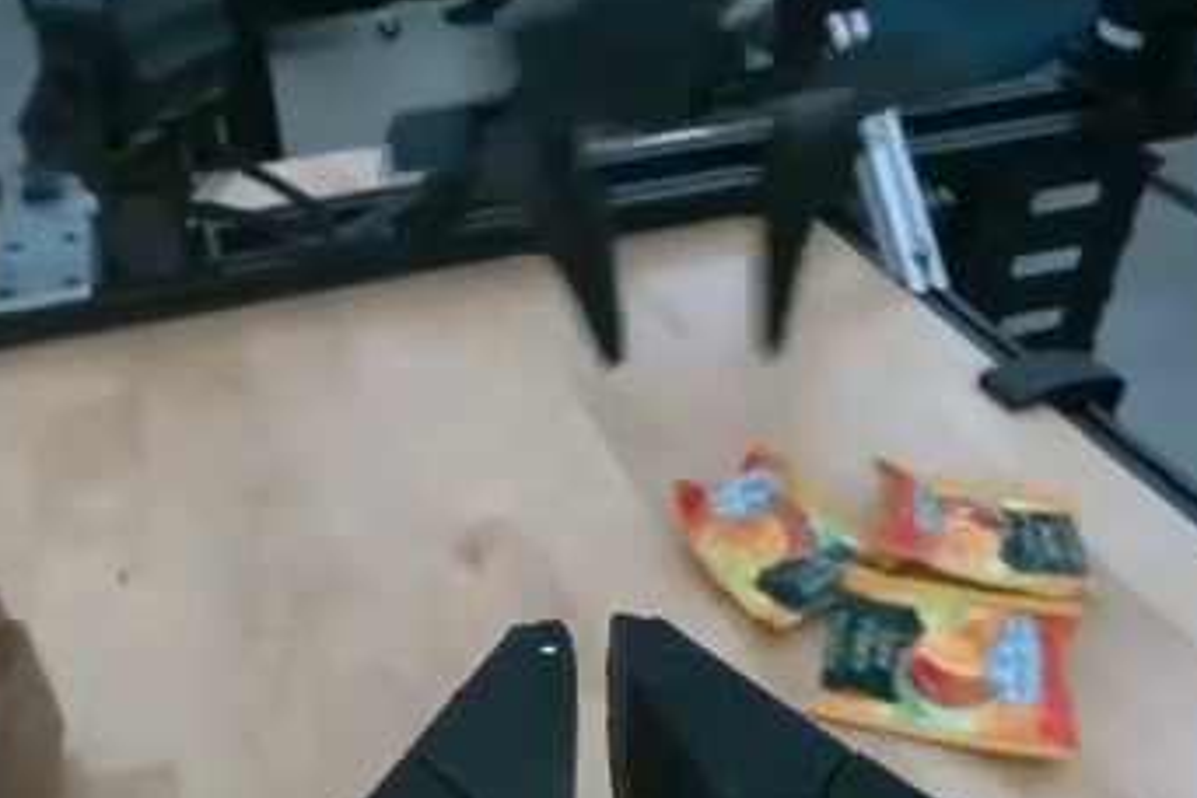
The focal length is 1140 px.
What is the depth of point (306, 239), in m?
0.588
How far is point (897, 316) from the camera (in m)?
0.537
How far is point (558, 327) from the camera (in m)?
0.545
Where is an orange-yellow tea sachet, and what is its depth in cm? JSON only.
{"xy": [992, 537], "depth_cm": 40.3}
